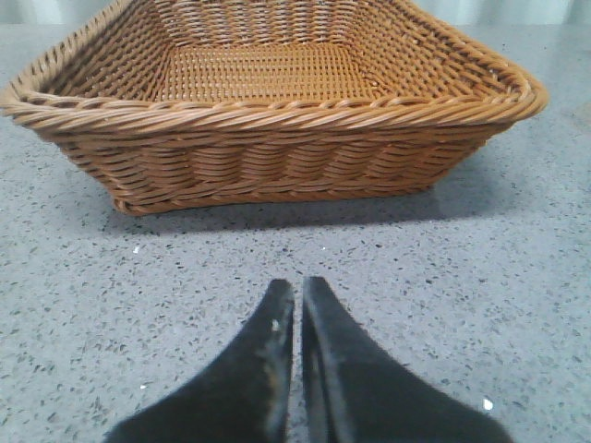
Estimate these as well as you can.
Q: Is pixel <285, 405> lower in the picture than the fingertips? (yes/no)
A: Yes.
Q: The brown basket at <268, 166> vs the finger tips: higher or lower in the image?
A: Higher.
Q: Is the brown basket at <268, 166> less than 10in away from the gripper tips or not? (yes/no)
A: Yes.
